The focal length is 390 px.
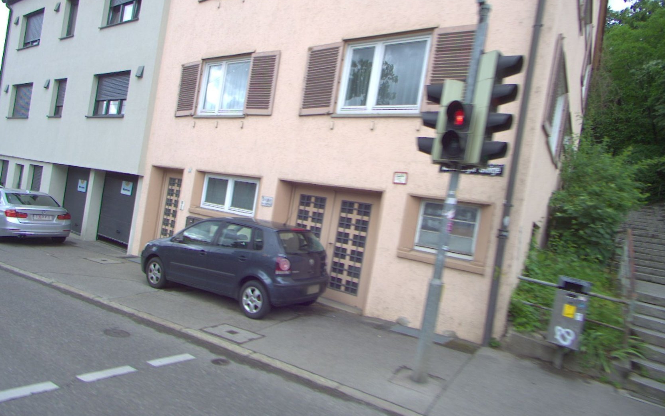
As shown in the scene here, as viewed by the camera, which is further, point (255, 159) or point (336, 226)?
point (255, 159)

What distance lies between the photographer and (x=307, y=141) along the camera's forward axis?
806cm

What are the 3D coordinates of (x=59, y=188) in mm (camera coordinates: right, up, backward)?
(-10124, 706, -14234)

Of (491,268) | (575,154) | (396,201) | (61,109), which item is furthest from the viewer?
(61,109)

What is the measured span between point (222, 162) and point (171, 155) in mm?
2006

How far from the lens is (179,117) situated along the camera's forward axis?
10410 millimetres

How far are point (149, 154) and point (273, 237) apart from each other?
6758 mm

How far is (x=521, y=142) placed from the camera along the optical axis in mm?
5866

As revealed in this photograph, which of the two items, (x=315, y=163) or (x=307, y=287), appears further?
(x=315, y=163)

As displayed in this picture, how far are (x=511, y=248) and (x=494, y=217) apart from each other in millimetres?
492

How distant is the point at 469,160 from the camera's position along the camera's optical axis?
4.30 metres

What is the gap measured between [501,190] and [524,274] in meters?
1.70

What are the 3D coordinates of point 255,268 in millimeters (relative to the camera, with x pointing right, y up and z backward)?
(-1205, -907, -6028)

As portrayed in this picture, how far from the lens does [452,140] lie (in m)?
4.22

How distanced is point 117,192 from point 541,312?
39.6 ft

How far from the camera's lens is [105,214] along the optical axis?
1268 cm

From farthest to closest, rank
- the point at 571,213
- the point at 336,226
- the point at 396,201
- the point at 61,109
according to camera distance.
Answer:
the point at 61,109
the point at 571,213
the point at 336,226
the point at 396,201

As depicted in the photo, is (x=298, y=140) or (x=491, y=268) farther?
(x=298, y=140)

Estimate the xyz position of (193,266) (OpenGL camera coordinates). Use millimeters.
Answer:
(-2421, -975, -6725)

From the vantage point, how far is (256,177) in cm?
890

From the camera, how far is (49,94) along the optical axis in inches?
575

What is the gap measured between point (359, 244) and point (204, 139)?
4913 mm

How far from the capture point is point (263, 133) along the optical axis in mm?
8742
